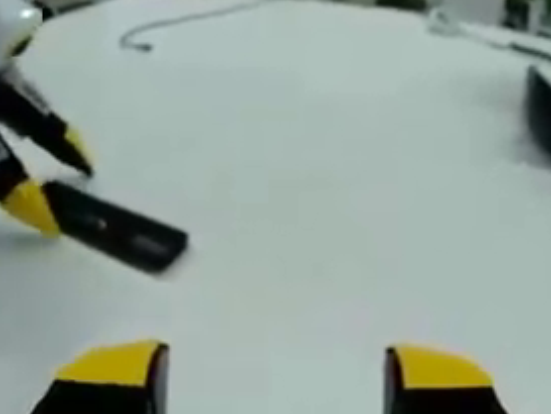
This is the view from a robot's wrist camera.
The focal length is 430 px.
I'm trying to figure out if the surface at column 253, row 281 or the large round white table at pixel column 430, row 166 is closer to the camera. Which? The surface at column 253, row 281
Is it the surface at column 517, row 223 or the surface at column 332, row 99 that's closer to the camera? The surface at column 517, row 223
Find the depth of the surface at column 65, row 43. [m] Around 0.733 m
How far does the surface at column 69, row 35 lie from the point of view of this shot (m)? Around 0.784 m
